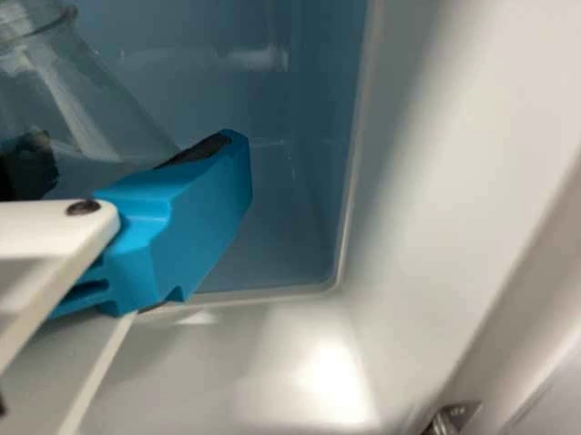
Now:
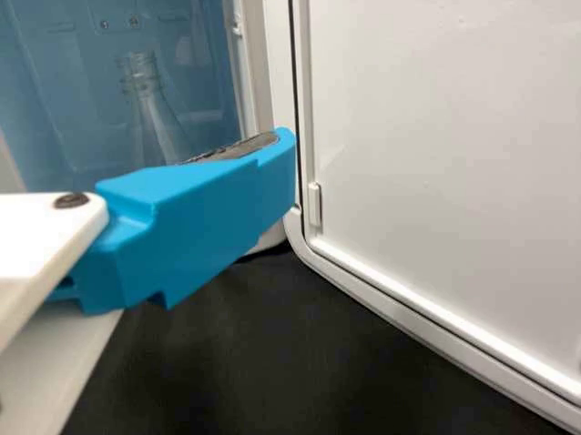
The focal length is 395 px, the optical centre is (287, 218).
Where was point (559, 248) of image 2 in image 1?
out of view
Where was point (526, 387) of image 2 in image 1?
out of view
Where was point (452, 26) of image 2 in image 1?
out of view
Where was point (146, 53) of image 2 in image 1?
out of view
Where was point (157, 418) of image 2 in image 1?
out of view
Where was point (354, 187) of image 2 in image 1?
out of view
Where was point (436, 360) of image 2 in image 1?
out of view
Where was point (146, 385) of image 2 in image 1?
out of view
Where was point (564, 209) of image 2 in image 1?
out of view
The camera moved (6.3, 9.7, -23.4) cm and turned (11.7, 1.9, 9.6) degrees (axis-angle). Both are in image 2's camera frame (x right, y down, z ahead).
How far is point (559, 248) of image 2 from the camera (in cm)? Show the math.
Same point in image 1: out of view, so can't triangulate
Estimated depth ≈ 17.9 cm
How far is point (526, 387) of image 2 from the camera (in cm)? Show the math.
Same point in image 1: out of view, so can't triangulate
Estimated depth ≈ 21.5 cm
